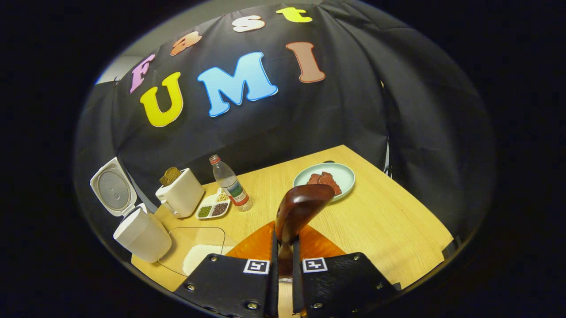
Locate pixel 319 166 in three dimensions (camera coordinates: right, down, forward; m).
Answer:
(0.123, 0.017, 0.491)

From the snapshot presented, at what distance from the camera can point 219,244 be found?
30.7 centimetres

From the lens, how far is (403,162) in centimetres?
52.9

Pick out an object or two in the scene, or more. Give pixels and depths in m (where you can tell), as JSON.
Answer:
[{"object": "wooden table", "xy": [389, 229], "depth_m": 0.206}, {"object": "dark wooden spoon", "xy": [300, 205]}, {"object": "clear container", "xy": [195, 247]}, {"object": "cooker", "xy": [139, 234]}, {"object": "plastic bottle", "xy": [230, 182], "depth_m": 0.391}, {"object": "white toaster", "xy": [180, 192], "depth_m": 0.455}]

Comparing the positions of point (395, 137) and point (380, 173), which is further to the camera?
point (395, 137)

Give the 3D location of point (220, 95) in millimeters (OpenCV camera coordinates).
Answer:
(-298, -353, 549)

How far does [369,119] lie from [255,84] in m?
0.591

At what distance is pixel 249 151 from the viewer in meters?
0.673

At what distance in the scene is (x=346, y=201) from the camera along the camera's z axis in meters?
0.336

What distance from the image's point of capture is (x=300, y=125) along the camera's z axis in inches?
25.67

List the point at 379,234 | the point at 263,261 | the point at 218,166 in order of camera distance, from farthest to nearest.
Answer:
1. the point at 218,166
2. the point at 379,234
3. the point at 263,261

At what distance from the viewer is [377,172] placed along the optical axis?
38.4cm

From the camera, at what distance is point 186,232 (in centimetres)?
36.6

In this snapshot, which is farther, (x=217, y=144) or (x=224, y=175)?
(x=217, y=144)

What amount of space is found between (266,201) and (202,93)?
62.9 centimetres

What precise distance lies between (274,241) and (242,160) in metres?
0.627

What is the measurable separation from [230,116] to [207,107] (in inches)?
5.41

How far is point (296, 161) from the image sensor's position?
646 mm
